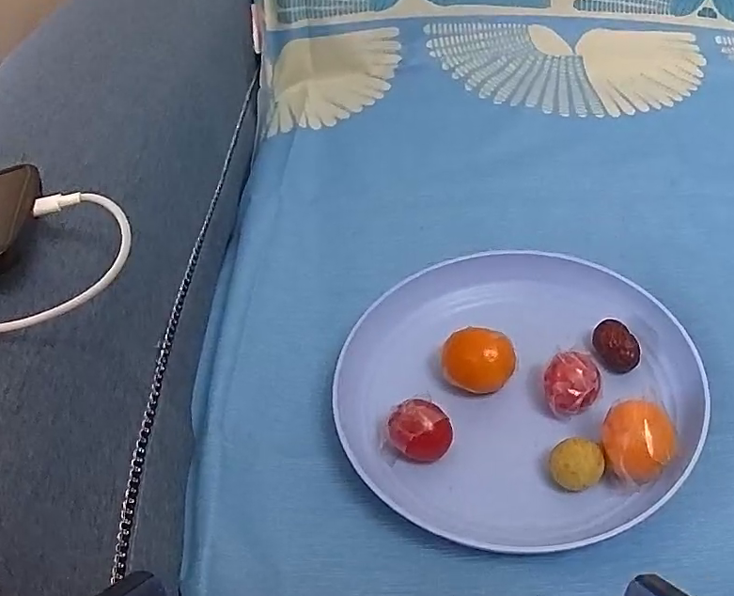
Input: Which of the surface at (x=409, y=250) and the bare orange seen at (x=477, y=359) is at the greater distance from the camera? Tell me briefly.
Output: Probably the surface at (x=409, y=250).
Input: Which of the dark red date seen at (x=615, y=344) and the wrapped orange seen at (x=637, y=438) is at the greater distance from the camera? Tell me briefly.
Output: Probably the dark red date.
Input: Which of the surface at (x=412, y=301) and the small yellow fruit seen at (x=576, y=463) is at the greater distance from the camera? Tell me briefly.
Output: Probably the surface at (x=412, y=301).
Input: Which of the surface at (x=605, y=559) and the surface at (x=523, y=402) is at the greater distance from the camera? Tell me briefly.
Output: Probably the surface at (x=523, y=402).
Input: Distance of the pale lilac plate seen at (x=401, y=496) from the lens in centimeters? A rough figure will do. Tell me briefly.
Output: Maybe 34 centimetres.
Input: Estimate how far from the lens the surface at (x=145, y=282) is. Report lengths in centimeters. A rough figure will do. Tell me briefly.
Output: It's about 38 centimetres away.
